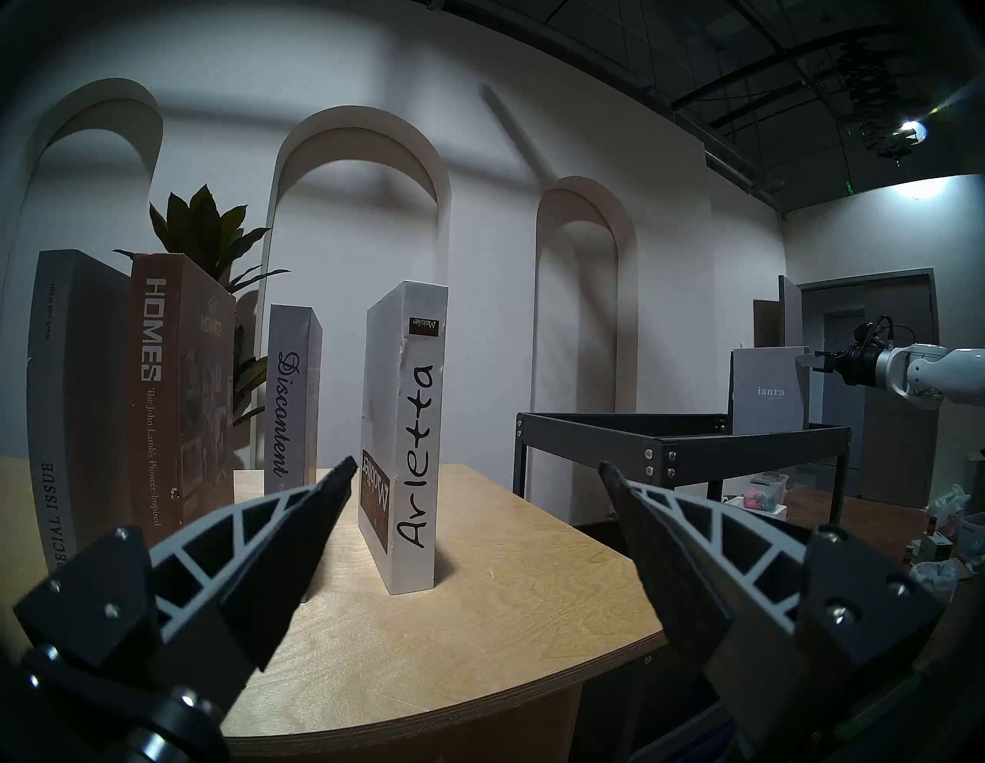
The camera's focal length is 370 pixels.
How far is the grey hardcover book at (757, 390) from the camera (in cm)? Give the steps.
Real size ≈ 16.4 cm
Edge pixels: (730, 391), (808, 389)
Size in the image = √((808 − 730)² + (391 − 389)²) = 78 px
Distance from the camera = focal length × real size ÷ size in the image = 370 × 16.4 ÷ 78 = 77.8 cm
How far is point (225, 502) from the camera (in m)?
0.36
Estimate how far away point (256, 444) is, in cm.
157.5
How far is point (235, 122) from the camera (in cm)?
133.6
